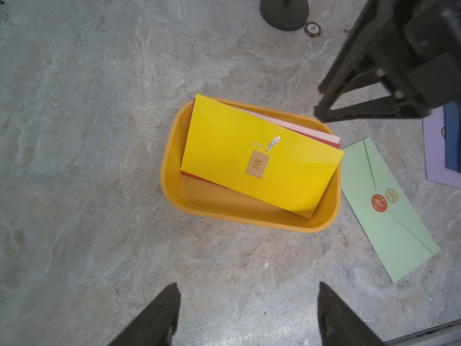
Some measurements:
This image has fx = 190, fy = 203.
- In a Ken Burns effect going from the yellow envelope seen at (286, 177) to the pale green envelope seen at (396, 231), does the view drift left or right?
= right
- For someone standing across from the camera and looking straight back at it, is the yellow envelope seen at (286, 177) to the right or left of the pale green envelope seen at (396, 231)?
= right
- If fog creeps into the image from the bottom edge, which of the pale green envelope seen at (396, 231) or the yellow envelope seen at (286, 177) is swallowed first?
= the pale green envelope
